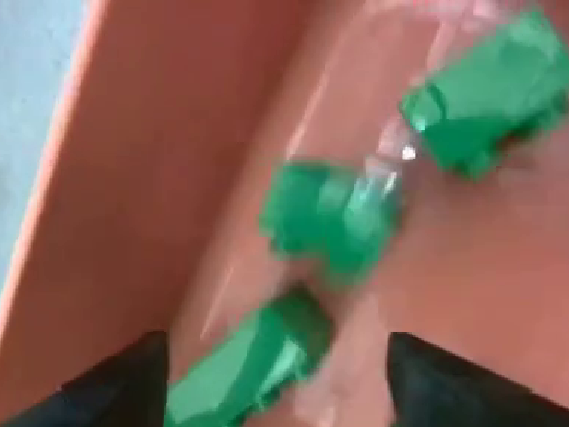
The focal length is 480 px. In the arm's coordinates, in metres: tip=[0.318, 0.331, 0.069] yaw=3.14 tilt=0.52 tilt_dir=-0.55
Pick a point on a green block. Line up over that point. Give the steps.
Green block: at (270, 353)
Spot straight below the gripper: (317, 334)
Error right in the image ≈ -0.011 m
Error up in the image ≈ -0.005 m
Image right, in the arm's axes = (cos(yaw), sin(yaw)) = (cos(3.14), sin(3.14)) = (-1.000, 0.002)
Image up, in the arm's axes = (-sin(yaw), cos(yaw)) = (-0.002, -1.000)
Move = error right * image right + error up * image up = -0.011 * (-1.000, 0.002) + (-0.005) * (-0.002, -1.000) = (0.011, 0.005) m
New position = tip + move = (0.318, 0.331) + (0.011, 0.005) = (0.329, 0.336) m
Distance to move = sqrt(0.011^2 + 0.005^2) = 0.012 m
Lined up already (within 0.02 m)? 0.012 < 0.02, so yes
